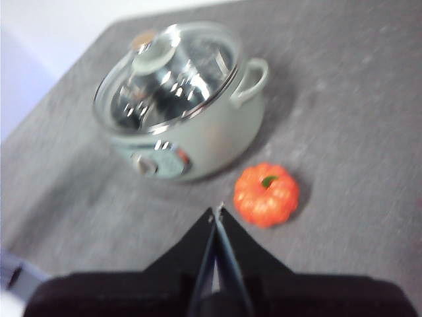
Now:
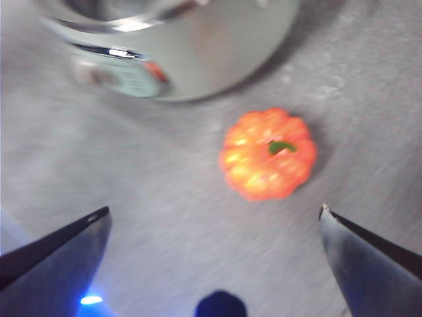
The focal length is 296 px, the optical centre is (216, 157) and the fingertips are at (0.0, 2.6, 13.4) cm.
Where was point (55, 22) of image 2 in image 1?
[119, 136]
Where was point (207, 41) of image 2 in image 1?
[210, 130]
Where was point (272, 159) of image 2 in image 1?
[267, 190]
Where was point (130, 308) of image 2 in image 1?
out of view
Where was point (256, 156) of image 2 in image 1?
[256, 191]
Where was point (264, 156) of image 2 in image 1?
[261, 190]
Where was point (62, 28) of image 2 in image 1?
[123, 139]
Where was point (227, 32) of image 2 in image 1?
[222, 125]
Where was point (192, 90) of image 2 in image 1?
[205, 165]
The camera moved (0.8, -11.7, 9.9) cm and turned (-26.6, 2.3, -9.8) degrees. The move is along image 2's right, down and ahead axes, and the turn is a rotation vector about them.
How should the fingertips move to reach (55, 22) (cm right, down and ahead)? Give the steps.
Same point in image 1: (119, 136)
Lens distortion: small
Without the rotation = (119, 136) rotated by (26.6, -2.3, 9.8) degrees = (106, -42)
Parallax in y = -42 - 22 = -64 px
Pixels from centre = -42 - 157 = -199 px
Depth = (focal length * move down - pixels from centre * move ahead) / parallax = (296 * (-11.7) - (-199) * 9.9) / (-64) = (-3463.2 - (-1970.1)) / (-64) = -1493.1 / (-64) = 23.3 cm
Right of the camera: about -12.5 cm
Down from the camera: about -10.5 cm
Offset = (right, down, depth) - fingertips = (-12.5, -10.5, 23.3) - (0.0, 2.6, 13.4) = (-12.5, -13.1, 9.9) cm
Between the fingers? no
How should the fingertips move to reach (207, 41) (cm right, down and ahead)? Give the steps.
Same point in image 1: (210, 130)
Lens distortion: small
Without the rotation = (210, 130) rotated by (26.6, -2.3, 9.8) degrees = (215, -28)
Parallax in y = -28 - 41 = -69 px
Pixels from centre = -28 - 157 = -185 px
Depth = (focal length * move down - pixels from centre * move ahead) / parallax = (296 * (-11.7) - (-185) * 9.9) / (-69) = (-3463.2 - (-1831.5)) / (-69) = -1631.7 / (-69) = 23.6 cm
Right of the camera = (x - centre x) * depth / focal length = (207 - 216) * 23.6 / 296 = -0.7 cm
Down from the camera = (y - centre y) * depth / focal length = (41 - 157) * 23.6 / 296 = -9.2 cm
Offset = (right, down, depth) - fingertips = (-0.7, -9.2, 23.6) - (0.0, 2.6, 13.4) = (-0.7, -11.8, 10.2) cm
Between the fingers? no
